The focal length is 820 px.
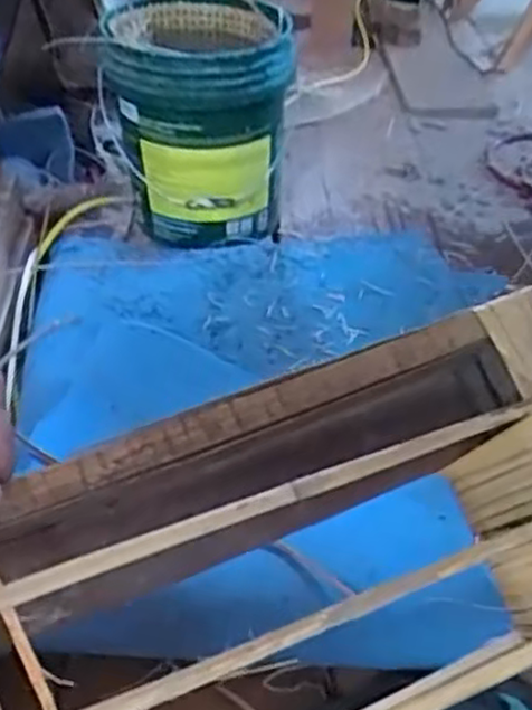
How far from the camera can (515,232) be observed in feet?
5.364

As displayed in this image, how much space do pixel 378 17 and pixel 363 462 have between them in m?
2.249

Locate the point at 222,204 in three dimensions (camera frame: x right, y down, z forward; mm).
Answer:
(-69, -246, 1391)

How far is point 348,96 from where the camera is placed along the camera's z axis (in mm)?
1957

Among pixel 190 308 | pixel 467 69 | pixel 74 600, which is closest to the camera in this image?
pixel 74 600

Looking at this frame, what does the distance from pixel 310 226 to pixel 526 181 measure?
497 mm

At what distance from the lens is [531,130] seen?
1938mm

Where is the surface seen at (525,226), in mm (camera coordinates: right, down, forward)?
(513, -252, 1624)

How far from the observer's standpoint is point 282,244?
1.460 m

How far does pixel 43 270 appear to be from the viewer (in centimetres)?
122.7

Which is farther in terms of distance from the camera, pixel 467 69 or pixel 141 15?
pixel 467 69

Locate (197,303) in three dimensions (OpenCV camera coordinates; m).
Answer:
(-0.103, -0.077, 1.276)

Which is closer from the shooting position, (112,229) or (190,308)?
(190,308)

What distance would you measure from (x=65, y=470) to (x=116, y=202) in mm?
1184

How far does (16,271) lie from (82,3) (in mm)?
1065

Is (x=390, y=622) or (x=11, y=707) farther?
(x=390, y=622)

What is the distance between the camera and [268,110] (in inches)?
53.02

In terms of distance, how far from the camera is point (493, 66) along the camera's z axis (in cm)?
236.3

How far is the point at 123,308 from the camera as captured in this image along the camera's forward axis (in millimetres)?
1205

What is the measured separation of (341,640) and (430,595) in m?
0.101

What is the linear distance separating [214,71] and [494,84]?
1.323 m

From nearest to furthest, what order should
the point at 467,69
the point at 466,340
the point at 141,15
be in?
the point at 466,340
the point at 141,15
the point at 467,69

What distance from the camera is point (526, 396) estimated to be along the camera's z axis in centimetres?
41.6
